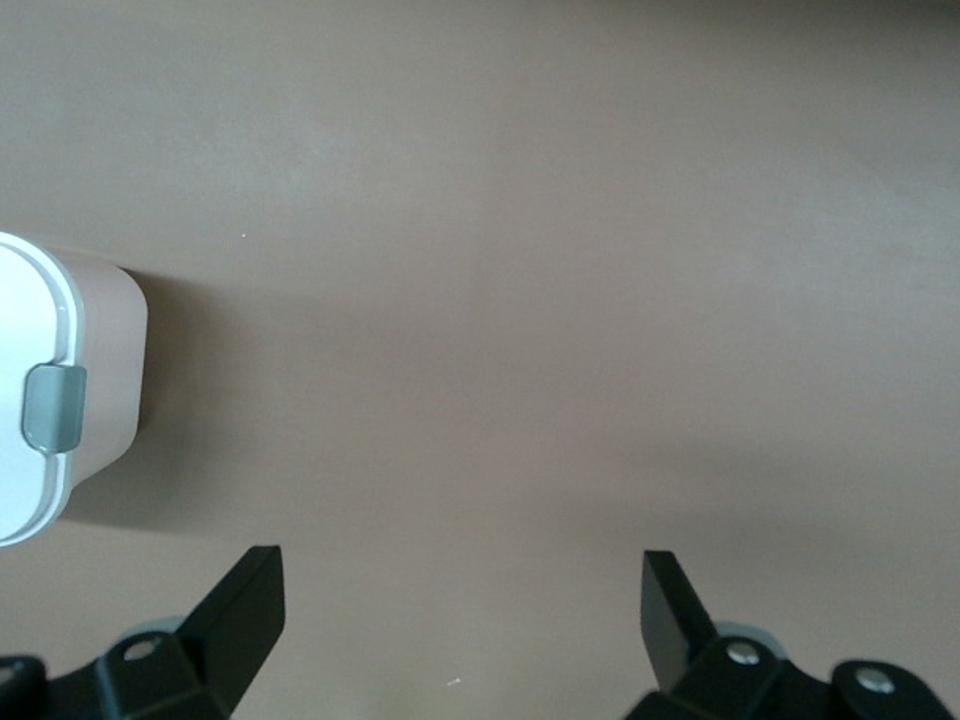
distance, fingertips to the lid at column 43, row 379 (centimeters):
42.5
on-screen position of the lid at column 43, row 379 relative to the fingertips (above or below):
above
